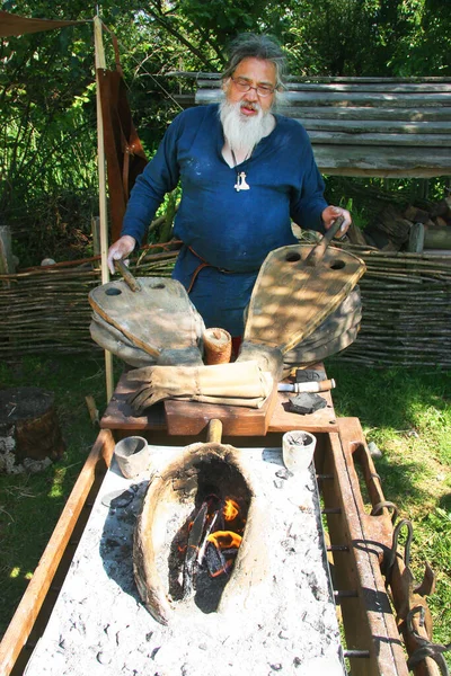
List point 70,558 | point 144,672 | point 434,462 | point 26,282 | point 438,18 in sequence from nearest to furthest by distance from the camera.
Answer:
point 144,672, point 70,558, point 434,462, point 26,282, point 438,18

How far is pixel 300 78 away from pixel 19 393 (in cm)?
340

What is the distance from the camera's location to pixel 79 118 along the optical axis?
587 cm

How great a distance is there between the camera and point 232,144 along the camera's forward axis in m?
2.51

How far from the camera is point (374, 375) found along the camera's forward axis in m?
4.62

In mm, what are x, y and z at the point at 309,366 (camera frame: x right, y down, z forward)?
(348, 119, 2373)

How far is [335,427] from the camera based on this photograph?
2078mm

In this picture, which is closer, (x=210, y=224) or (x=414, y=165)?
(x=210, y=224)

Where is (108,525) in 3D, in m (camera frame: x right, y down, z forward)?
(-0.35, 0.56, 1.72)

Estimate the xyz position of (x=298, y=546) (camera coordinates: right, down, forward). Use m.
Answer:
(0.21, 0.60, 1.64)

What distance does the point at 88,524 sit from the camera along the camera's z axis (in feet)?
5.65

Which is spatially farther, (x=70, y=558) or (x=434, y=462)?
(x=434, y=462)

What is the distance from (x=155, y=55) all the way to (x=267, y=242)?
21.5 ft

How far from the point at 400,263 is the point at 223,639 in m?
3.55

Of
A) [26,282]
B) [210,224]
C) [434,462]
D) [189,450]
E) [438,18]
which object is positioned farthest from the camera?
[438,18]

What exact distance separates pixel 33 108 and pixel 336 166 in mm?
3118

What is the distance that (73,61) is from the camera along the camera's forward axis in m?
4.36

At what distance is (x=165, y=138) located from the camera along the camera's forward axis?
2.67m

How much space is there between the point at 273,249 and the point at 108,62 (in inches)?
178

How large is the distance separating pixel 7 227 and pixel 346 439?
318 cm

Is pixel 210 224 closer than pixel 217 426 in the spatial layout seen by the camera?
No

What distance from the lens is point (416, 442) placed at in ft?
12.7

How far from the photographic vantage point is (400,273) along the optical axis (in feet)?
14.6
